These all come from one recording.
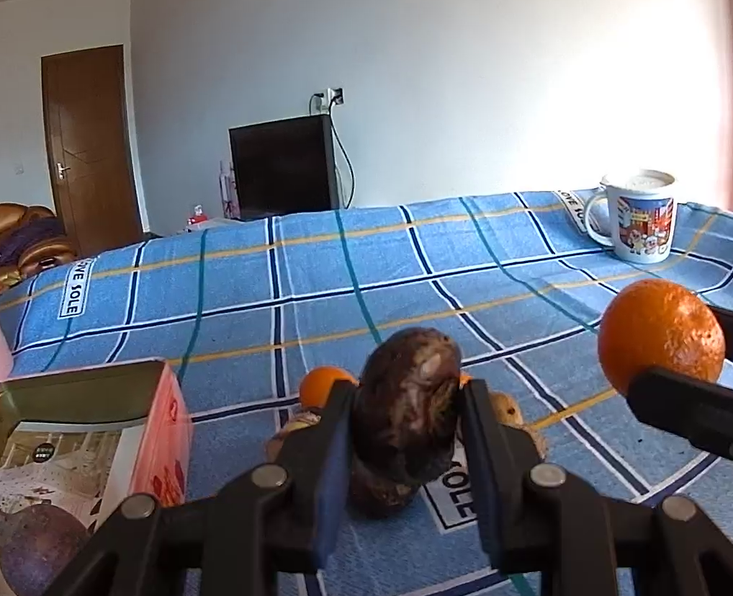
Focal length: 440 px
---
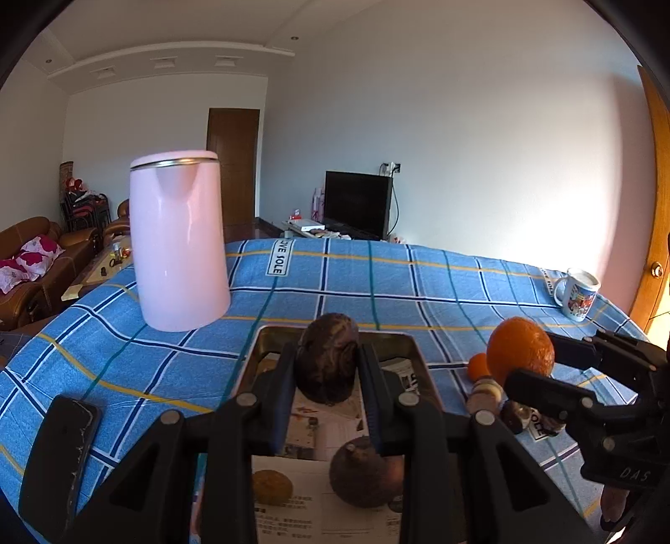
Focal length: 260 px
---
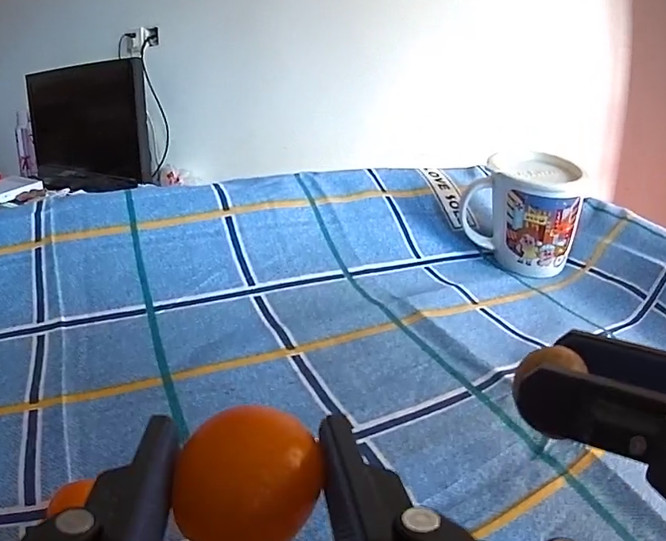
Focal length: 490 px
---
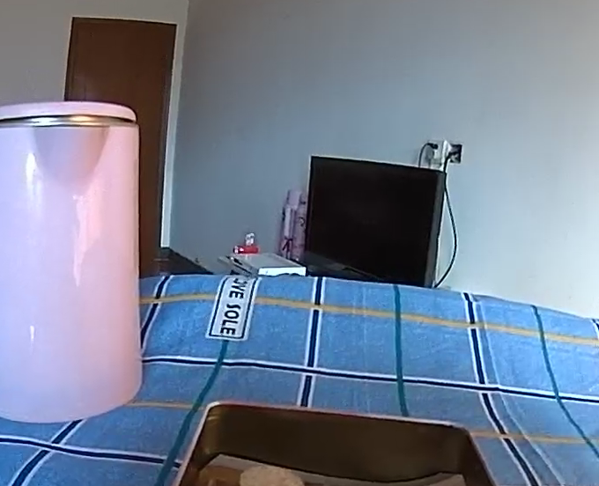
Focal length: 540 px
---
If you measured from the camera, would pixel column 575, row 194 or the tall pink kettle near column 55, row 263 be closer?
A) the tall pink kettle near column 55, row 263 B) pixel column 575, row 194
A)
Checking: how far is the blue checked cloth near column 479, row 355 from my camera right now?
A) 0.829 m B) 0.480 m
B)
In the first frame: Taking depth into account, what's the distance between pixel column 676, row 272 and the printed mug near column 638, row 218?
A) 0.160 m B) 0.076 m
B)
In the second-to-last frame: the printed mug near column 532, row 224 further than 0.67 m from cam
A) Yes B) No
B)
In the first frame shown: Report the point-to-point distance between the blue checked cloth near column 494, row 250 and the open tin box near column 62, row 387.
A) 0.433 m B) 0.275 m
A)
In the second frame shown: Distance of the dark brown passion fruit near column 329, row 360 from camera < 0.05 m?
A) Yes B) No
B)
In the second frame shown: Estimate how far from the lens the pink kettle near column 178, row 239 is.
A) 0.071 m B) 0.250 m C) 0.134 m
B)
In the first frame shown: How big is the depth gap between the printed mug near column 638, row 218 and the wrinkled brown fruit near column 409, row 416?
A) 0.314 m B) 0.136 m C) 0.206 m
A)
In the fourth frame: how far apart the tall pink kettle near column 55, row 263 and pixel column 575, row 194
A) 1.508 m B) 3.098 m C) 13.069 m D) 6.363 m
A)
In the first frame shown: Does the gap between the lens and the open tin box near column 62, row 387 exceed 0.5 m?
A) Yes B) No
B)
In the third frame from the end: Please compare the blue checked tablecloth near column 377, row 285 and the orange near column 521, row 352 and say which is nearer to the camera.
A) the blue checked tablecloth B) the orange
B)
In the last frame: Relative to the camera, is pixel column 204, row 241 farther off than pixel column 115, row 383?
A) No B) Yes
B)
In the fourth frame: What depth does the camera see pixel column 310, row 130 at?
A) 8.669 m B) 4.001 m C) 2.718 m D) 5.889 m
C)
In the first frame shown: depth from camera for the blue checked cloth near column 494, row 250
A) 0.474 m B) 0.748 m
A)
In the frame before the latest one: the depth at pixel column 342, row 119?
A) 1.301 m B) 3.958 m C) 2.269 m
A)
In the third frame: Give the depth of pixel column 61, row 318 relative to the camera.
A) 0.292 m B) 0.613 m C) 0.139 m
A)
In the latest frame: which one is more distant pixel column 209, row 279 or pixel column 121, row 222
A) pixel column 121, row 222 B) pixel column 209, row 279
B)
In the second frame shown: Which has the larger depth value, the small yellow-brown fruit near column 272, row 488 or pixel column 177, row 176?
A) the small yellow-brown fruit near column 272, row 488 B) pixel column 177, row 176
B)
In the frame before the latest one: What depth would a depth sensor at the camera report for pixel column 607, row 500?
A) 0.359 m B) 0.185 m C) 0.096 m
B)
